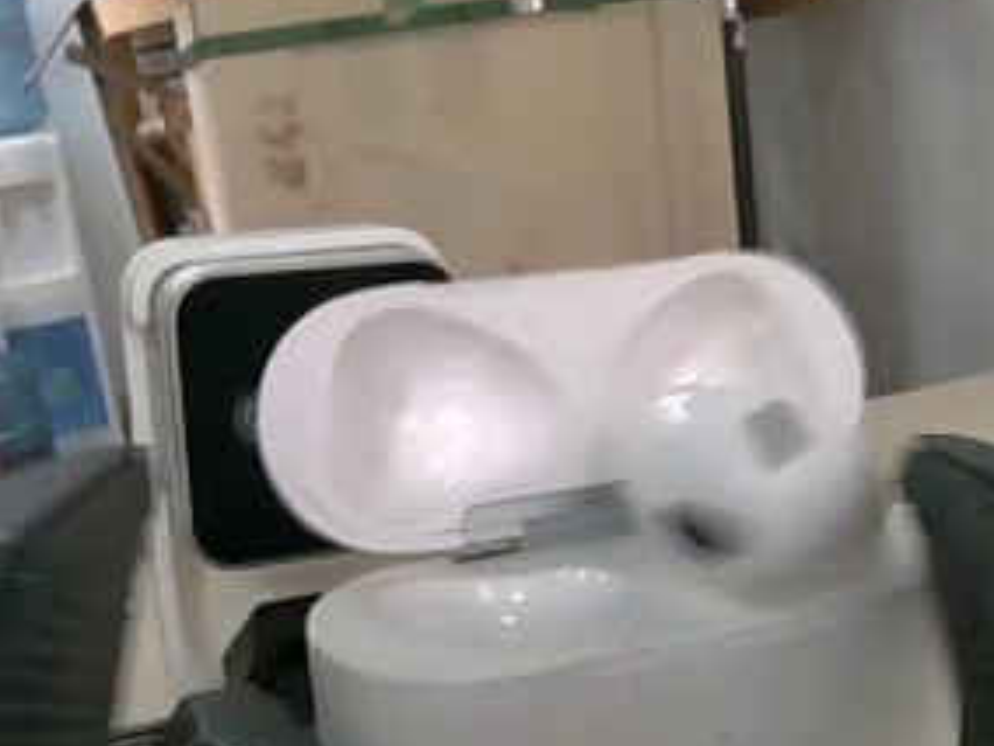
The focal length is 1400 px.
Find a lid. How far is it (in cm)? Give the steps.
Location: (726, 337)
Edge pixels: (260, 409), (859, 409)
Size in the image = 859 − 260 = 599 px
Real size ≈ 5.2 cm
Distance from the camera = focal length × real size / size in the image = 1400 × 5.2 / 599 = 12.2 cm
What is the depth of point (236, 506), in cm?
19.5
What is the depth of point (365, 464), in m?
0.124
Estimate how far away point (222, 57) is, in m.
1.012
